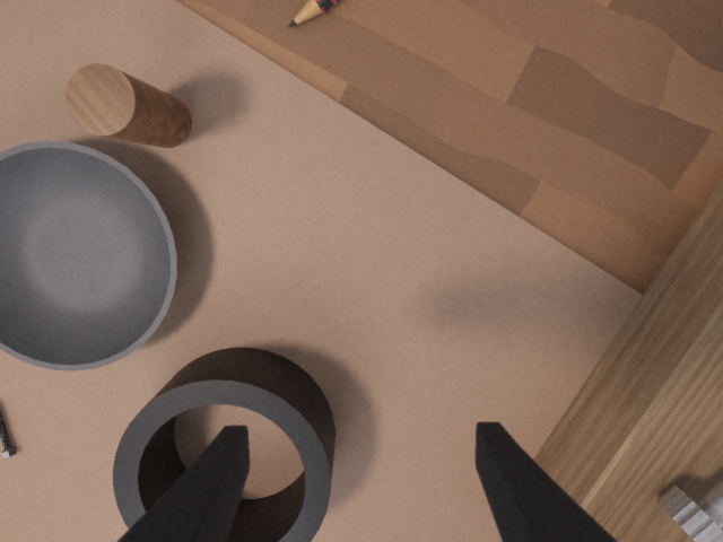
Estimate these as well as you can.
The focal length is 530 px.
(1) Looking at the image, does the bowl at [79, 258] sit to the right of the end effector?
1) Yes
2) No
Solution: 2
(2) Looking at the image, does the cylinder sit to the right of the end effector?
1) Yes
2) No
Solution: 2
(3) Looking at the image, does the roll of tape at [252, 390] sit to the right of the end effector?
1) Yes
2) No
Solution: 2
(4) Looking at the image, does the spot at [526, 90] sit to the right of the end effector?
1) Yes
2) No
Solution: 1
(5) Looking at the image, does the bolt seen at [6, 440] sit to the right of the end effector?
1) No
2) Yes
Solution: 1
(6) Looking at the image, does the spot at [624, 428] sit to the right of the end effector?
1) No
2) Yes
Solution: 2
